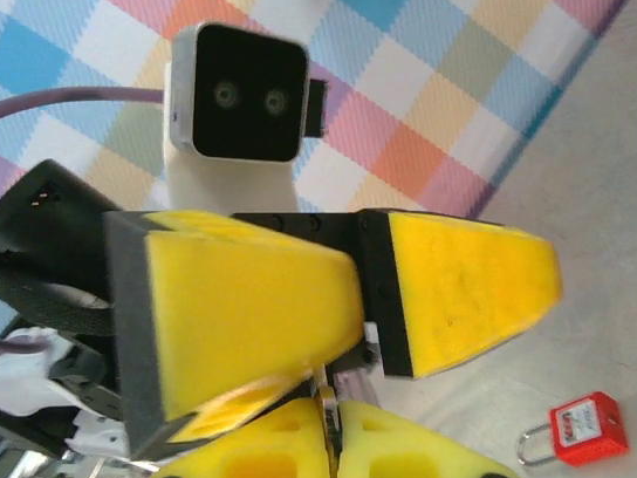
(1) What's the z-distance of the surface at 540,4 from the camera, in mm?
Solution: I'd estimate 669 mm.
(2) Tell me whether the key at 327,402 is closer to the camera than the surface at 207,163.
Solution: yes
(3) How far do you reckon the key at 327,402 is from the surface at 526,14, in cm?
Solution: Best guess: 75.0 cm.
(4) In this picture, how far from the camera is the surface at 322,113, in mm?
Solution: That's 178 mm.
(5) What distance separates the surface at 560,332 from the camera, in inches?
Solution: I'd estimate 16.1 in.
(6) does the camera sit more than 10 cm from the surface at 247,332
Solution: no
